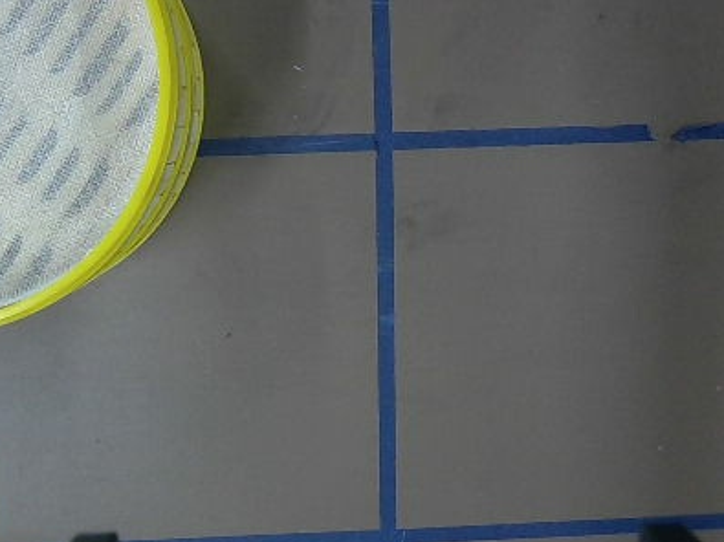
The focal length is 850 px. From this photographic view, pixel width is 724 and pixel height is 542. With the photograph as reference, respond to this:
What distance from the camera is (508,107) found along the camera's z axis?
0.482m

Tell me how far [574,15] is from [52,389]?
1.207 ft

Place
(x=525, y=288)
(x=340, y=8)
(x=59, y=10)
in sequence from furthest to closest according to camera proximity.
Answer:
(x=525, y=288), (x=340, y=8), (x=59, y=10)

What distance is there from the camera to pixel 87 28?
1.213 ft

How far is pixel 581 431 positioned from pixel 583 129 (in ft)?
0.593

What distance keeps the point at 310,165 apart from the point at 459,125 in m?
0.087

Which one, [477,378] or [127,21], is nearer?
[127,21]

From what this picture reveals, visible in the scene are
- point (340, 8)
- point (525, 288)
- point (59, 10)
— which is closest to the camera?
point (59, 10)

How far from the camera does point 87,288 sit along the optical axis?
48.0cm

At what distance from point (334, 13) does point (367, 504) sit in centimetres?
29.0

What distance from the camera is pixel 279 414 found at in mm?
504

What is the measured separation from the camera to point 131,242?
395 mm

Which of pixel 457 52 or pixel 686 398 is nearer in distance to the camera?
pixel 457 52

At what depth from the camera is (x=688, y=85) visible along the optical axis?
0.489 metres

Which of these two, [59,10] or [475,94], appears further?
[475,94]

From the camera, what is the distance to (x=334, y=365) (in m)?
0.501

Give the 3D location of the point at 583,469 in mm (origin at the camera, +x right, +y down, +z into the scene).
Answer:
(134, 120, 527)

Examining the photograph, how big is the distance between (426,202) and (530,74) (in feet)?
0.305

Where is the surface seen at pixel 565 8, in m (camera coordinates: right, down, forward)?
(0.114, -0.148, 0.474)

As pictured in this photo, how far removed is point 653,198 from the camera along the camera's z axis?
0.499 meters

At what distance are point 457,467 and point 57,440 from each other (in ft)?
0.781

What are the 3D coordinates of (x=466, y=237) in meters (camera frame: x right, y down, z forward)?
(0.060, -0.020, 0.494)

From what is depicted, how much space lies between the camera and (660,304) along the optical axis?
51.2 cm
